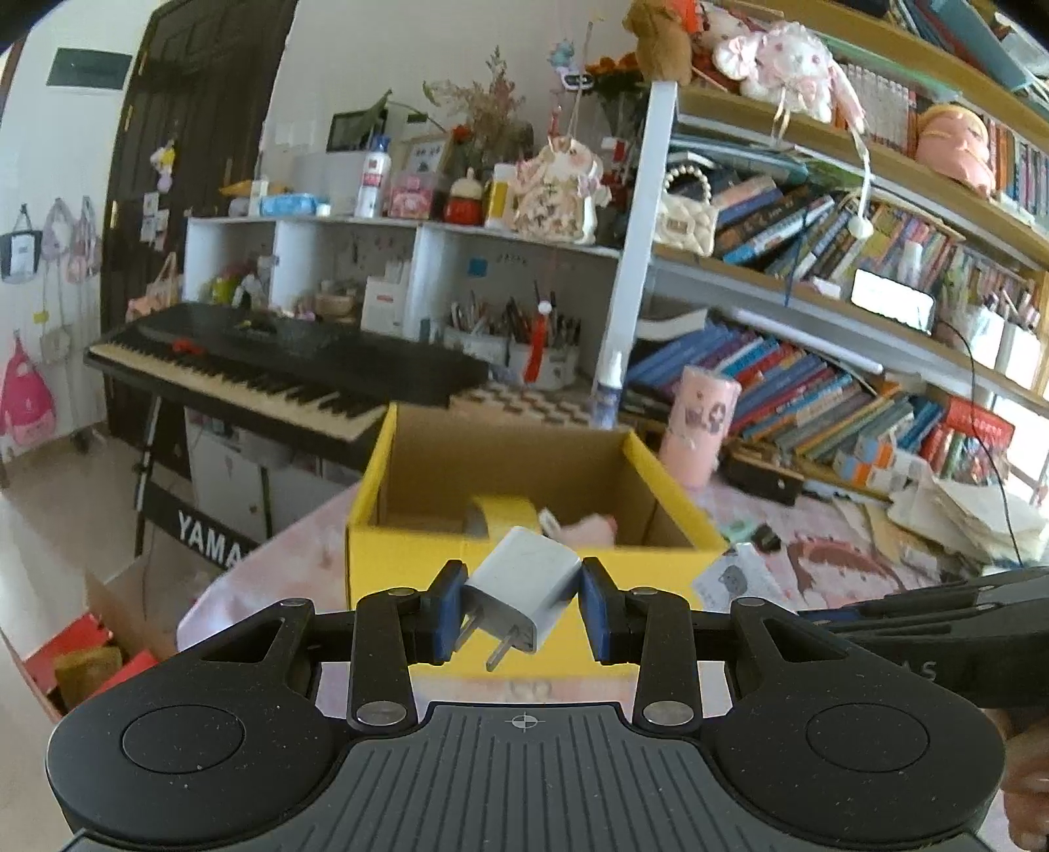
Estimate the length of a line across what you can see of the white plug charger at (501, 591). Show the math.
Actual size: about 2.7 cm
Opposite edges: (472, 573), (554, 626)
Size in the image = sqrt((554 - 472)^2 + (626 - 573)^2) = 98 px
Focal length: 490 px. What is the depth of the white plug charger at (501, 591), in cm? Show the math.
Depth = focal length * actual size / size in the image = 490 * 2.7 / 98 = 13.5 cm
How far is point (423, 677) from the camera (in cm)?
29.9
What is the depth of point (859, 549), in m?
0.575
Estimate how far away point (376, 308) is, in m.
0.966
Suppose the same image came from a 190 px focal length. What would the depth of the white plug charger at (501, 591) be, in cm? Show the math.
Depth = focal length * actual size / size in the image = 190 * 2.7 / 98 = 5.2 cm
